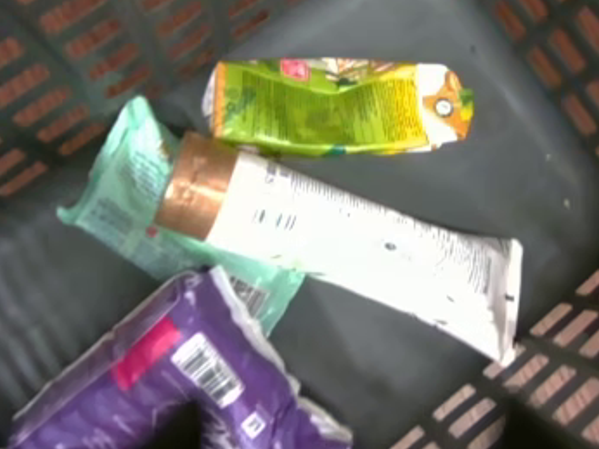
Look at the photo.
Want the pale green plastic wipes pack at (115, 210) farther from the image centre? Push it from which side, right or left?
Right.
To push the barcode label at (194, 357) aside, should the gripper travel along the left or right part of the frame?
Left.
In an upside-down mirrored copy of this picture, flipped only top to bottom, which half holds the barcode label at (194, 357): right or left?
Left.
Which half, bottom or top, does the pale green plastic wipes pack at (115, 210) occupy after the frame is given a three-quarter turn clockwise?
Bottom.
